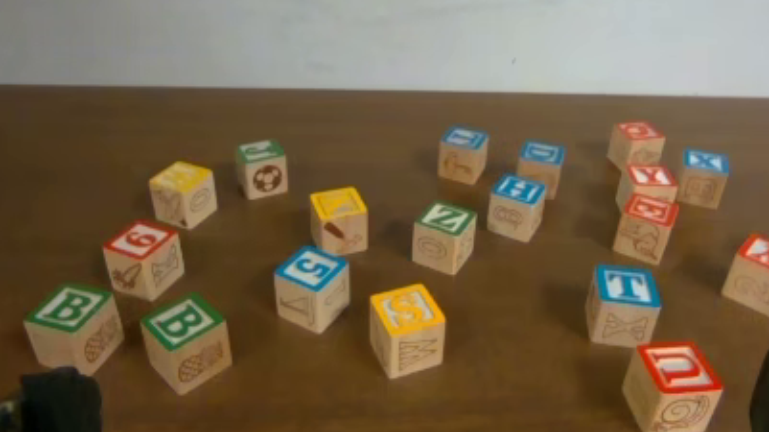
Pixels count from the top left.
With x set to the block at pixel <672, 386>'s center column, would img[:, :x] contain the cube at pixel <71, 327>'s center?
yes
If I want to set a napkin beside the block at pixel <672, 386> on the side facing the cube at pixel <71, 327>, which side of the block at pixel <672, 386> is that in the image, left or right?
left
